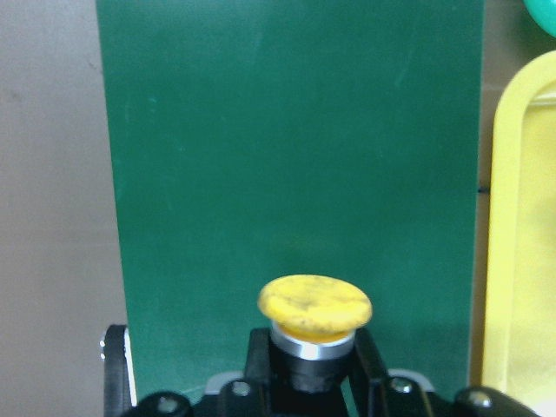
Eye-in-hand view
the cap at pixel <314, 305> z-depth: 13.5 centimetres.
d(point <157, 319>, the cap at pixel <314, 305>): 7.7 centimetres.
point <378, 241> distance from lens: 17.0 centimetres.
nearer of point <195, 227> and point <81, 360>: Point <195, 227>.
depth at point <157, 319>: 17.4 centimetres.
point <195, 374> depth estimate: 17.9 centimetres.
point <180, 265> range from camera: 17.0 centimetres.
